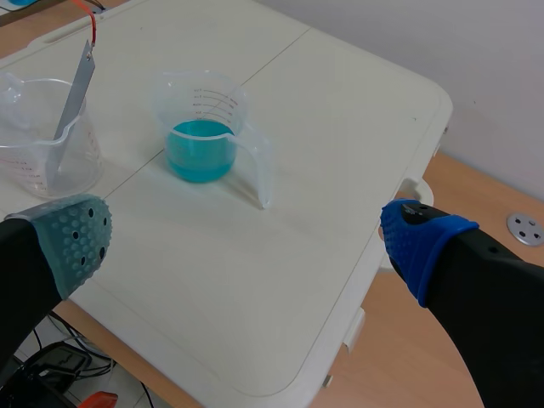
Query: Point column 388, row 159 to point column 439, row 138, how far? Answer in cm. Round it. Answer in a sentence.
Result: Going straight from point column 388, row 159 to point column 439, row 138 covers 9 cm.
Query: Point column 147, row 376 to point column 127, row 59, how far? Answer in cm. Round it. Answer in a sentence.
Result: Going straight from point column 147, row 376 to point column 127, row 59 covers 41 cm.
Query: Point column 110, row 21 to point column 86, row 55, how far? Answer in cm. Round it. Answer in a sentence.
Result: Going straight from point column 110, row 21 to point column 86, row 55 covers 30 cm.
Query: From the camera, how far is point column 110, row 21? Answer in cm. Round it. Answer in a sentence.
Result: The range from the camera to point column 110, row 21 is 51 cm.
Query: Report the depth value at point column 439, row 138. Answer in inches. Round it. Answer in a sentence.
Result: The z-distance from the camera to point column 439, row 138 is 18 in.
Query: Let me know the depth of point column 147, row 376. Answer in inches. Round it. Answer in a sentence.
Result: Point column 147, row 376 is at a depth of 11 in.
